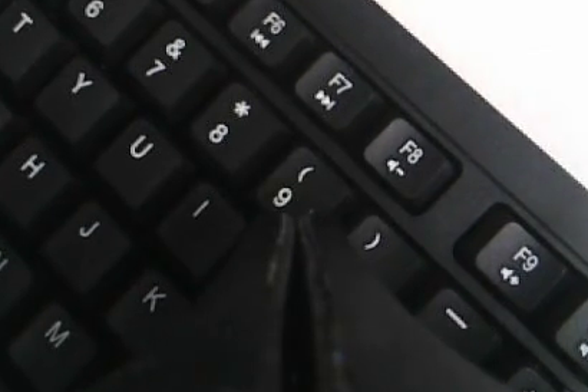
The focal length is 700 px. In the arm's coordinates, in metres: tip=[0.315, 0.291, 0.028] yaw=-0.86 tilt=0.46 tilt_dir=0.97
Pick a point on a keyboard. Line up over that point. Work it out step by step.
Keyboard: at (96, 63)
Where the gripper would land: (303, 282)
Offset right in the picture ≈ -0.045 m
Offset up in the picture ≈ 0.044 m
Picture right, in the arm's axes = (cos(yaw), sin(yaw)) = (cos(-0.86), sin(-0.86)) = (0.652, -0.758)
Picture up, in the arm's axes = (-sin(yaw), cos(yaw)) = (0.758, 0.652)
Move = offset right · picture right + offset up · picture up = -0.045 · (0.652, -0.758) + 0.044 · (0.758, 0.652) = (0.004, 0.063) m
Goal = tip + move = (0.315, 0.291) + (0.004, 0.063) = (0.319, 0.354) m
Length of the move = √(0.004² + 0.063²) = 0.063 m
Lined up before the move (within 0.02 m)? 0.063 ≥ 0.02, so no
